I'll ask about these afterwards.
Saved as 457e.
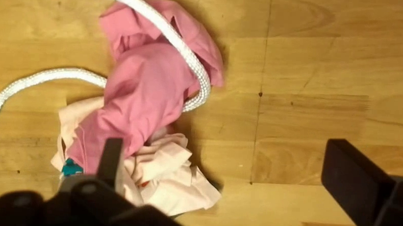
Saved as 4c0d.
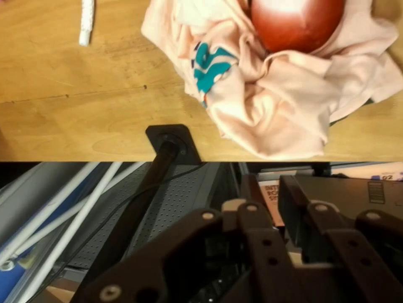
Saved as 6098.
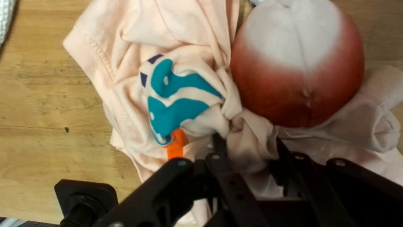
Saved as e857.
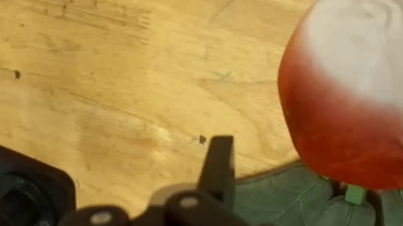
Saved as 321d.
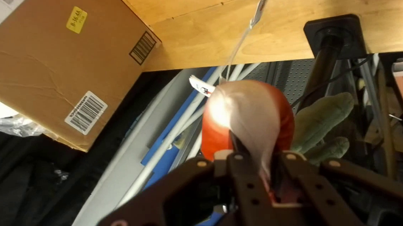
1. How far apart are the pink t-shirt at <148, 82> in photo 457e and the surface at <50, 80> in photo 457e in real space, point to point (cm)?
17.3
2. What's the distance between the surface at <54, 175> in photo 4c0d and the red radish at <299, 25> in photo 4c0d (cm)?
138.1
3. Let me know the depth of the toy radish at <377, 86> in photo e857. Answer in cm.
16.7
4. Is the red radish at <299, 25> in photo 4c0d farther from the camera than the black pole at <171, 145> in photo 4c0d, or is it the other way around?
black pole
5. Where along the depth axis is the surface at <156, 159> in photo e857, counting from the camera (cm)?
32.6
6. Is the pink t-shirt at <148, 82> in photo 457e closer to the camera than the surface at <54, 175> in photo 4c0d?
Yes.
